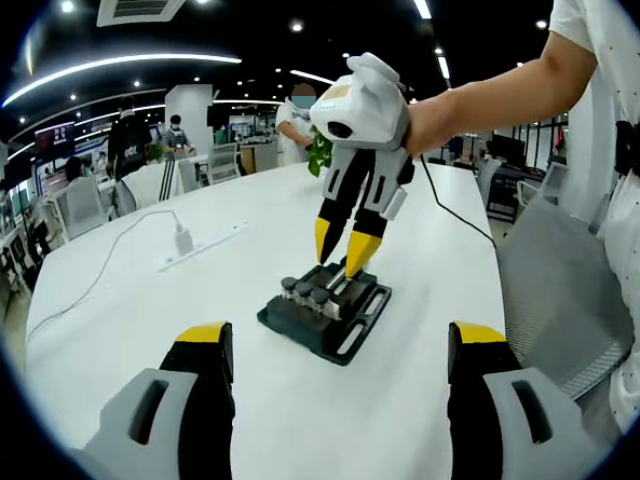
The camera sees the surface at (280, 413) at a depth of 16.9 centimeters.
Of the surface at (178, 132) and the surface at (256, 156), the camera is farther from the surface at (256, 156).
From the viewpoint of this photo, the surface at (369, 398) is 18.0 centimeters away.
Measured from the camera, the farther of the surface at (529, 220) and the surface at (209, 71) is the surface at (209, 71).
